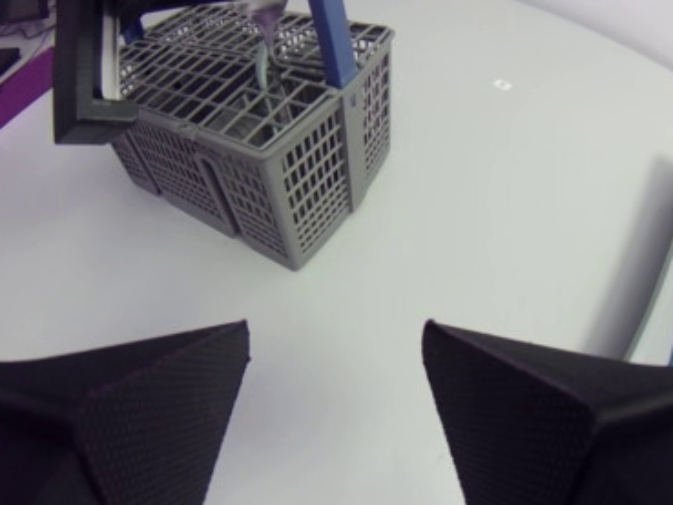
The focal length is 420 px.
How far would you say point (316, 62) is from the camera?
0.232 metres

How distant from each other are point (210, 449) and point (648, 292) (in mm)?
315

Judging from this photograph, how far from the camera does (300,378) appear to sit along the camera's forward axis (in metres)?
0.254

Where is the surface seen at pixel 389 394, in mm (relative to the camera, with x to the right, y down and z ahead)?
(32, 87, 243)

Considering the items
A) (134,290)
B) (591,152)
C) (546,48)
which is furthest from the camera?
(546,48)

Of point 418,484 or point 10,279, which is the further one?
point 10,279

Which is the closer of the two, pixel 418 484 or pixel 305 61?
pixel 418 484

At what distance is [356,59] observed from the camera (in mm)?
233

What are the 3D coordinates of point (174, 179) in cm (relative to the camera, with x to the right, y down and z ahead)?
(-12.5, -5.5, 29.9)

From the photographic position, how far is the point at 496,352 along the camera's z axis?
76 millimetres

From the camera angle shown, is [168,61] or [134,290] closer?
[168,61]

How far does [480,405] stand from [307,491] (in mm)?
177

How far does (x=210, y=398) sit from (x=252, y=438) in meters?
0.162

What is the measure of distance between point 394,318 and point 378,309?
0.013 meters

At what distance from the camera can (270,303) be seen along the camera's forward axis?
0.936 feet

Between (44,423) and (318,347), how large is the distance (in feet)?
0.741

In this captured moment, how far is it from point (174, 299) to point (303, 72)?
18.7cm

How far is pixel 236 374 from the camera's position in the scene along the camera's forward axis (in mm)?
110

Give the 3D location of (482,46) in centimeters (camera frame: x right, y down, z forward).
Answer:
(18.3, -25.5, 45.0)

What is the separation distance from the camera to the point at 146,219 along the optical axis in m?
0.341

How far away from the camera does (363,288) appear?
285 mm

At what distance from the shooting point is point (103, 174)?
0.384m

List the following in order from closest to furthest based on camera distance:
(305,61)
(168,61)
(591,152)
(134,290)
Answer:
1. (305,61)
2. (168,61)
3. (134,290)
4. (591,152)
